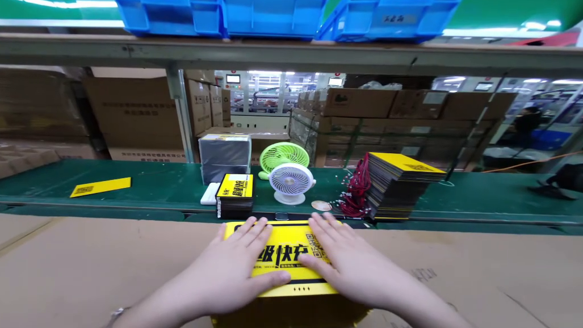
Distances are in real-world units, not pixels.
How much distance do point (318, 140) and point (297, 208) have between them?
1.929 feet

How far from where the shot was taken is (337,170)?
3.560 ft

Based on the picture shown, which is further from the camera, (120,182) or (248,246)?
(120,182)

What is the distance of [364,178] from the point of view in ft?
2.19

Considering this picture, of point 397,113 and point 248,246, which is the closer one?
point 248,246

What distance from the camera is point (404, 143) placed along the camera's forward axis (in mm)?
1216

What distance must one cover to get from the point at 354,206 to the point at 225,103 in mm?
1643

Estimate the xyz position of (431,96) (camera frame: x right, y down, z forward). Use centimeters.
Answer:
(70.5, -46.4, 102.7)

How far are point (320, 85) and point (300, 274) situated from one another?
3956 millimetres

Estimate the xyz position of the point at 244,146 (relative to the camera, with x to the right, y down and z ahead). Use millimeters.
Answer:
(-185, -90, 663)

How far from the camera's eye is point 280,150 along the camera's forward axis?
31.03 inches

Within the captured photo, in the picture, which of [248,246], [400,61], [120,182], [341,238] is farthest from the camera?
[120,182]

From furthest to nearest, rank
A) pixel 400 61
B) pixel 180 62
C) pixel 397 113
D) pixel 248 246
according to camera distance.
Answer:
1. pixel 397 113
2. pixel 180 62
3. pixel 400 61
4. pixel 248 246

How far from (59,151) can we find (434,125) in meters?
2.23

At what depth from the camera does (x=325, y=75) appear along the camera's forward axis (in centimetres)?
349.3

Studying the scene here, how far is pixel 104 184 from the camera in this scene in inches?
25.90

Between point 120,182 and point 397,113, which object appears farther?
point 397,113

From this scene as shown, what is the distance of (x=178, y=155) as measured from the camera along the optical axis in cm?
100.9

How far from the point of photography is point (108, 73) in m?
0.74

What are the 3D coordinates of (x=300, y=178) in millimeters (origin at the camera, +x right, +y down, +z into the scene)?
(23, 61, 620)

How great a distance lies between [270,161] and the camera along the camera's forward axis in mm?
806

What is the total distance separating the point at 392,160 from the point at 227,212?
1.818 ft

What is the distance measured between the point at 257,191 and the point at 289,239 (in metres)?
0.46
